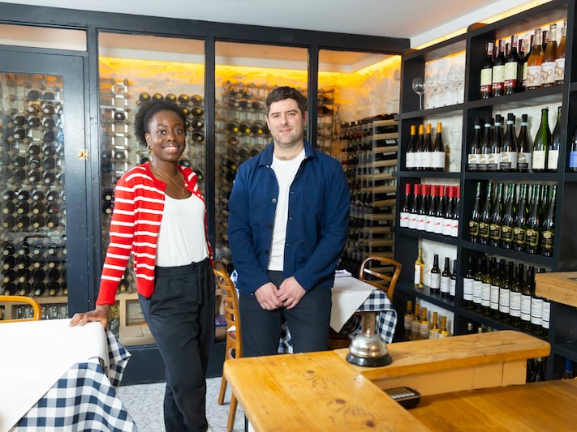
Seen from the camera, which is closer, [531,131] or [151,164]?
[151,164]

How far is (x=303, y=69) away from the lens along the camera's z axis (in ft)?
12.2

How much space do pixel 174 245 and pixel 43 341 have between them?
594 mm

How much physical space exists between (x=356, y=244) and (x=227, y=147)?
4.12 feet

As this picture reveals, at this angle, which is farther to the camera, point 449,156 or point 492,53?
point 449,156

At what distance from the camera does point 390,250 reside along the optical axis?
3949mm

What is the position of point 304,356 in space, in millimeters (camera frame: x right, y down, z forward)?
(42, 365, 1313)

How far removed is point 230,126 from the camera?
365cm

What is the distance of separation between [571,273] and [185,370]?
5.78ft

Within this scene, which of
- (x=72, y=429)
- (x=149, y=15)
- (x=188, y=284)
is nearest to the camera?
(x=72, y=429)

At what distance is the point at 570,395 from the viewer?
4.27 ft

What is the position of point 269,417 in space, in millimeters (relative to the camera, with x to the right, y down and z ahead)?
(-38, 393, 986)

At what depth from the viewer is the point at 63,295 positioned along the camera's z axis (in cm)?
341

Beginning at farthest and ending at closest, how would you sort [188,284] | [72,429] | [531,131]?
[531,131] > [188,284] > [72,429]

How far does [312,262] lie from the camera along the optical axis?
2198mm

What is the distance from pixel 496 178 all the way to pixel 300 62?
172 cm

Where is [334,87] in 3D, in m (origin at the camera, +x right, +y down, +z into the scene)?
(0.35, -0.98, 3.84)

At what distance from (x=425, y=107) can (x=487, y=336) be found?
8.49 feet

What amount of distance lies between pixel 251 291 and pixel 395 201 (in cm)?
185

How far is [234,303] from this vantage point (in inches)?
105

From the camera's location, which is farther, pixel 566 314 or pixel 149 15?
pixel 149 15

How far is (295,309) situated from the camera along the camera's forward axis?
7.36 feet

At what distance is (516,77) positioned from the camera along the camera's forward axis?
2.65 meters
